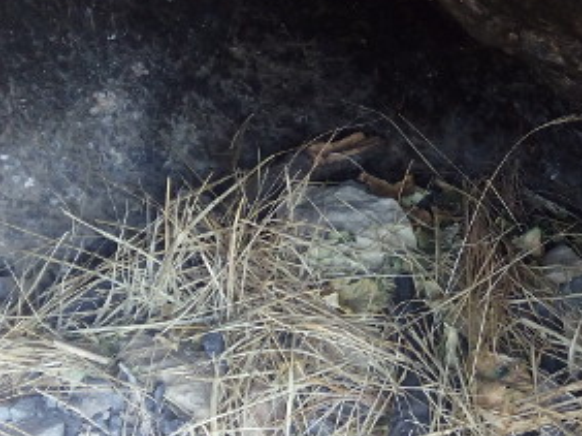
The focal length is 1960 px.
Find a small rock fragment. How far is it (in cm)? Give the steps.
Location: (351, 228)
Endpoints: (292, 213), (415, 244)
Size in the image = √((415 − 292)² + (244 − 213)²) = 127 px
True size ≈ 9.5 cm
Distance from the camera = focal length × true size / size in the image = 1960 × 9.5 / 127 = 146.6 cm
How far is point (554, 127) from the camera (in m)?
1.493
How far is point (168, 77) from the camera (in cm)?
146.5
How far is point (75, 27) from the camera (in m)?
1.420
